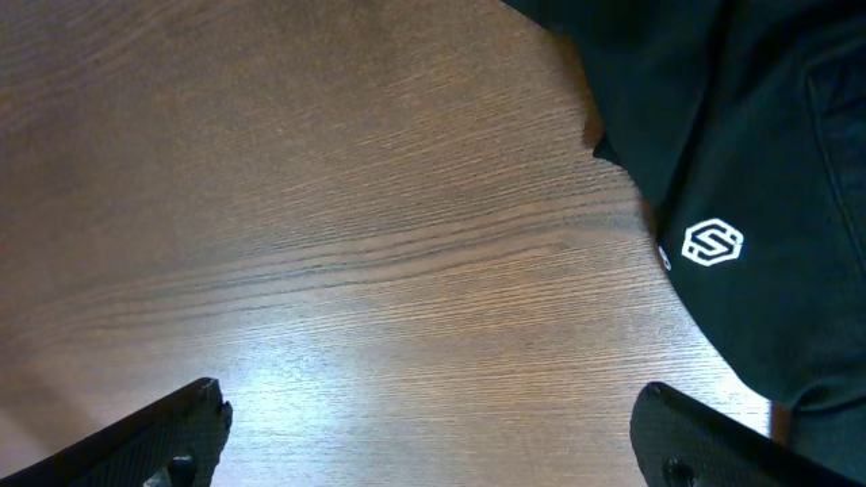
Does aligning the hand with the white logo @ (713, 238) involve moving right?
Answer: Yep
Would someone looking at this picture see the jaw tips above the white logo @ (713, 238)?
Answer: Nope
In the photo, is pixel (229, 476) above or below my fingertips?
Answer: Below
